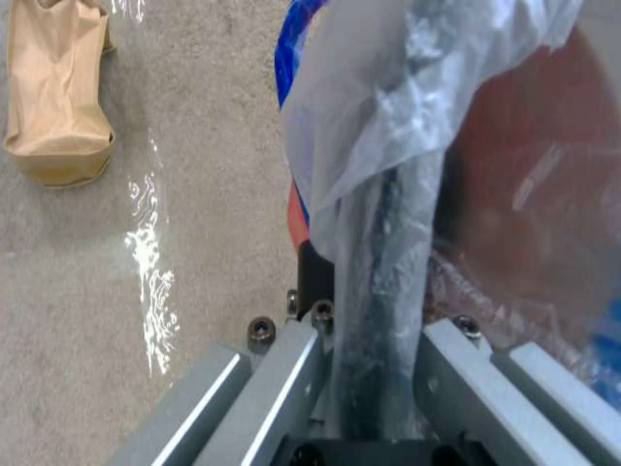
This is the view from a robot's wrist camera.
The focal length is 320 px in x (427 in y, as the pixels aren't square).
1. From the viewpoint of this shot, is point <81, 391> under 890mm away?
Yes.
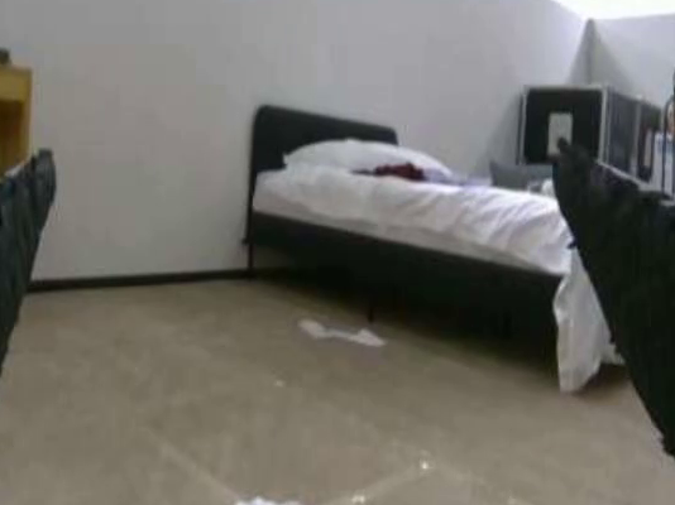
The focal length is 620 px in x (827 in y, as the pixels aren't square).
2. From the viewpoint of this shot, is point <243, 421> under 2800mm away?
Yes.
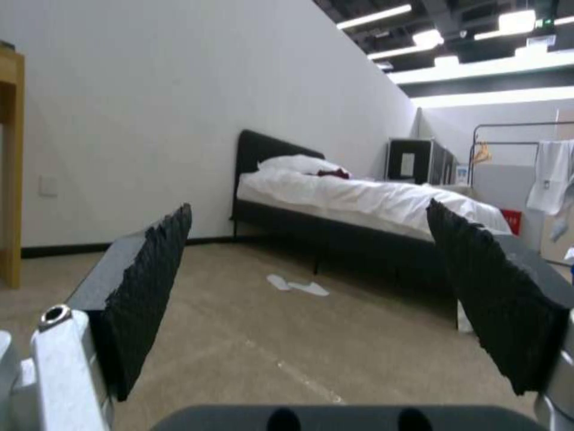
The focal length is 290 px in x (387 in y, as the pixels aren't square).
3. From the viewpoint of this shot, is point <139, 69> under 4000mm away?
Yes.
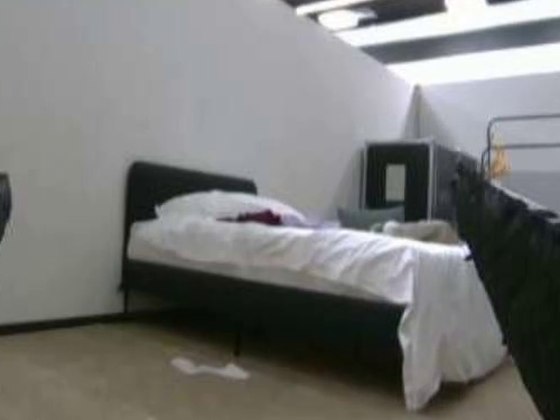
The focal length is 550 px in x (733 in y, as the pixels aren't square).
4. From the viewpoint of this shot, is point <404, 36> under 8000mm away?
No.
